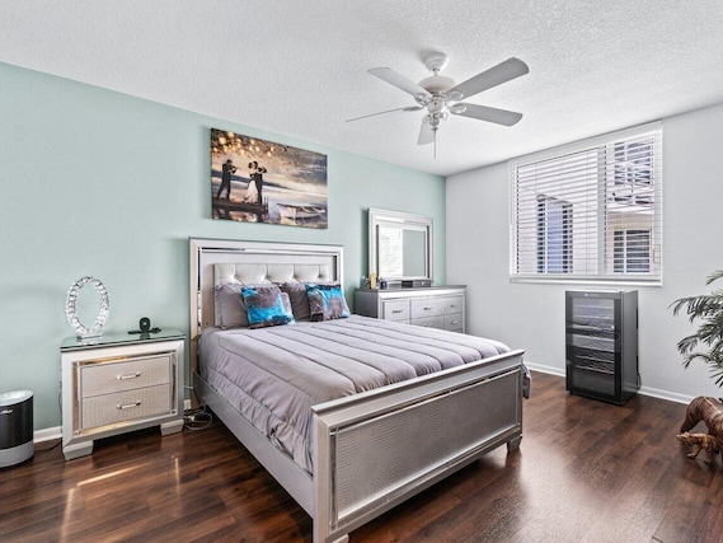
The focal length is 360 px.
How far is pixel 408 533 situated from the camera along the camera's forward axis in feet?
5.59

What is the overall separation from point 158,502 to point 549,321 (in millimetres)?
4153

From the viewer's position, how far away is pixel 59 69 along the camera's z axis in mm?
2652

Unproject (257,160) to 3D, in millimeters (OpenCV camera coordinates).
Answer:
(-1045, -1116, 3678)

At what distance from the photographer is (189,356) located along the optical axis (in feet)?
10.8

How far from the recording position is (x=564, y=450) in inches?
96.8

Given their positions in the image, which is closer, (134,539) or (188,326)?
(134,539)

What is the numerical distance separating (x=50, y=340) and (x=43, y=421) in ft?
1.94

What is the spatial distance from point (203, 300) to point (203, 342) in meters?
0.41

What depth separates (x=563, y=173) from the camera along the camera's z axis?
4.26 m

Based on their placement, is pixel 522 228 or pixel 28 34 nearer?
pixel 28 34

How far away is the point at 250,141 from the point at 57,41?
1.54 meters

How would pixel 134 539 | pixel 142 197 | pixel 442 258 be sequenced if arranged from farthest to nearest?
pixel 442 258, pixel 142 197, pixel 134 539

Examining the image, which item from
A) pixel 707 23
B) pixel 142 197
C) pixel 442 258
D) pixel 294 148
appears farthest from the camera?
pixel 442 258

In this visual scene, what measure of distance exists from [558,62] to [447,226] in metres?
3.20

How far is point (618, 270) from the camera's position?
3.81 meters

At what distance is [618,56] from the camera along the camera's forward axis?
236 cm

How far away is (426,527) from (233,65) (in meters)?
3.04

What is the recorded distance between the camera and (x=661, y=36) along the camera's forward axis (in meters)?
2.15

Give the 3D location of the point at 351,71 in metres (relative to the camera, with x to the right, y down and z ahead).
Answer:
(-0.07, -1.44, 2.61)

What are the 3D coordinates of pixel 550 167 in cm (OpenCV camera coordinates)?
(232, -128, 438)

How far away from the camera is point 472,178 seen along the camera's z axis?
5208 mm

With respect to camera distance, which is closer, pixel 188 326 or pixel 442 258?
pixel 188 326
